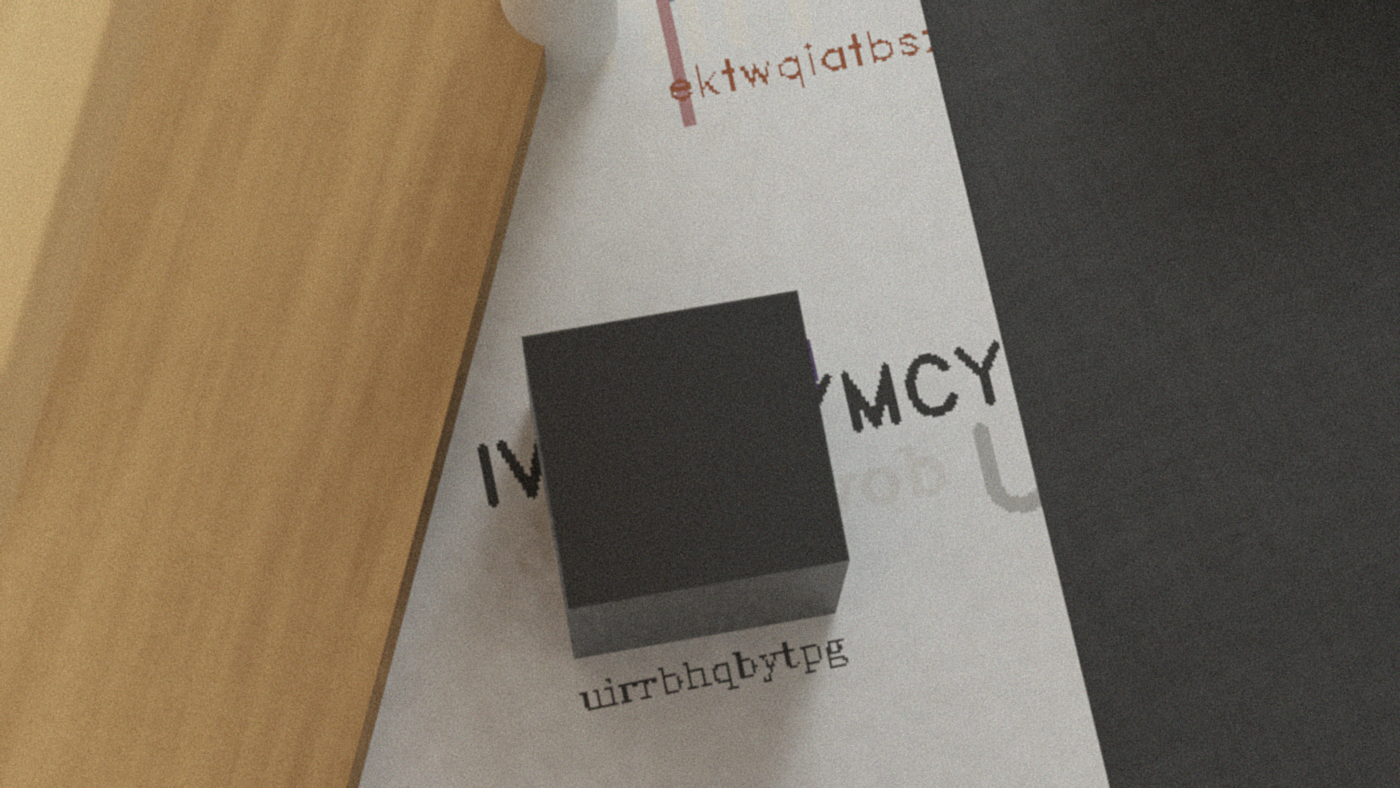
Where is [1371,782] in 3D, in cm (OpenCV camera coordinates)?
(9.1, 5.3, 50.4)

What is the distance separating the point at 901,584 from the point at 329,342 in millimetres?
85

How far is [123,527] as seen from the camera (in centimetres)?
49.5

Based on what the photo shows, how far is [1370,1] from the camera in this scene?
0.531 m

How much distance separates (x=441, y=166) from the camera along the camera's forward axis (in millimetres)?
508

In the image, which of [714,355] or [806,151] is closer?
[714,355]

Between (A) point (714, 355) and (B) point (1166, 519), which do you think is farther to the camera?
(B) point (1166, 519)

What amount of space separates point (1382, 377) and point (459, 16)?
5.44 inches

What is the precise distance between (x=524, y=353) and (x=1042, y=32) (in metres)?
0.099

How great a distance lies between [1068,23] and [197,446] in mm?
138

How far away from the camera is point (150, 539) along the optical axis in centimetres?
49.5

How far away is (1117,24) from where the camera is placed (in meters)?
0.530

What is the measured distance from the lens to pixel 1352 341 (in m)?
0.519

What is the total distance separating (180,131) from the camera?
509 mm

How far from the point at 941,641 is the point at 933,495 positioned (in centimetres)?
2.0

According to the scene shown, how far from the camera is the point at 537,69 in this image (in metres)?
0.512

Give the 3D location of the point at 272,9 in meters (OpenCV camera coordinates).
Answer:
(-0.059, -0.053, 0.513)

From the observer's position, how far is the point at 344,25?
513mm

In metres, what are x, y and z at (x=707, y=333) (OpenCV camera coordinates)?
(0.001, -0.008, 0.480)

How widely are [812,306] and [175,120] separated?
92 mm
